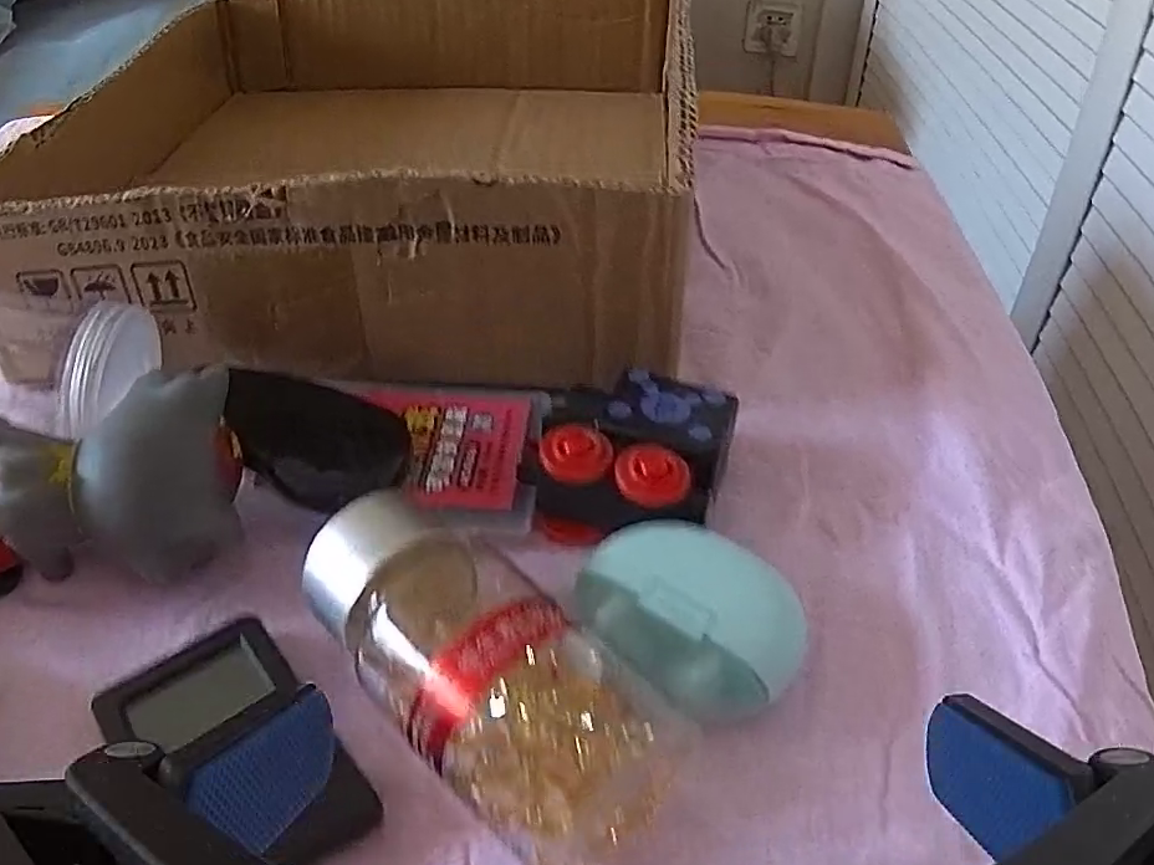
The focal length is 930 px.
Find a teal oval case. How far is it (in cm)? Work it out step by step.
Pixel: (697, 625)
Edge pixels: (615, 536), (777, 699)
Span in the image = sqrt((777 - 615)^2 + (699 - 536)^2) = 230 px
Actual span: about 5.8 cm
Depth = focal length * actual span / span in the image = 930 * 5.8 / 230 = 23.5 cm
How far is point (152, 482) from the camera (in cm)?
22.0
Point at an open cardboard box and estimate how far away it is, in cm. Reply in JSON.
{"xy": [367, 252], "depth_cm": 25.8}
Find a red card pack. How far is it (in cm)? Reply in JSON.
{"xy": [466, 445], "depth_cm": 27.2}
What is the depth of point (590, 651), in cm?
18.8
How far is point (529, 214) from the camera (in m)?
0.250
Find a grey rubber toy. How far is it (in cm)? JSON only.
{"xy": [131, 476], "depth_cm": 21.9}
